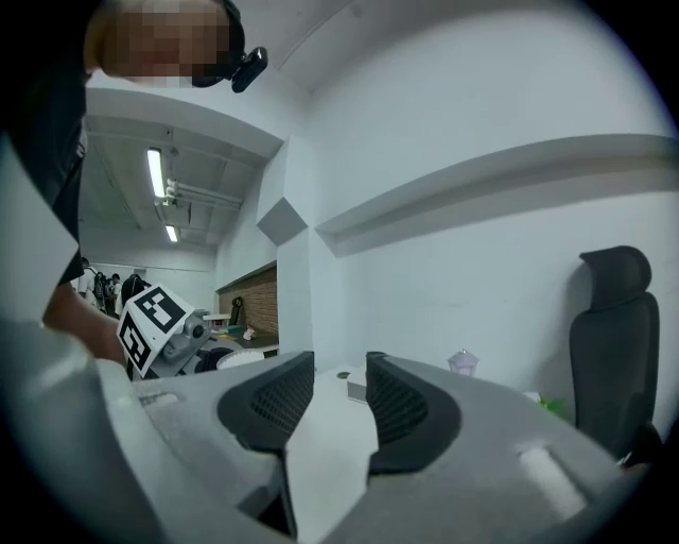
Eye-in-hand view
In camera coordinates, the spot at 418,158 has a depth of 47.7 cm.
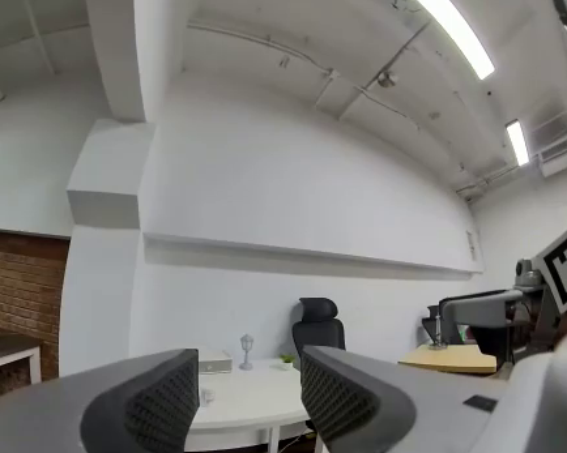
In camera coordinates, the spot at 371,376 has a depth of 6.8 cm.
